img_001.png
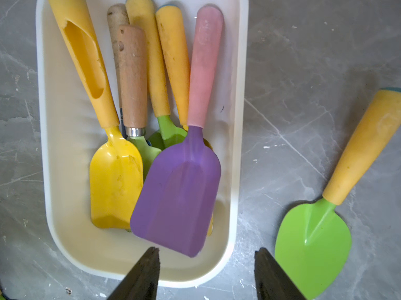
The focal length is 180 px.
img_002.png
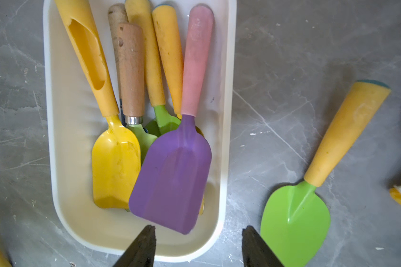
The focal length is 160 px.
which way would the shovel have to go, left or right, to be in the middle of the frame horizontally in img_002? Left.
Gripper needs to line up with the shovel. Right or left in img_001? Right.
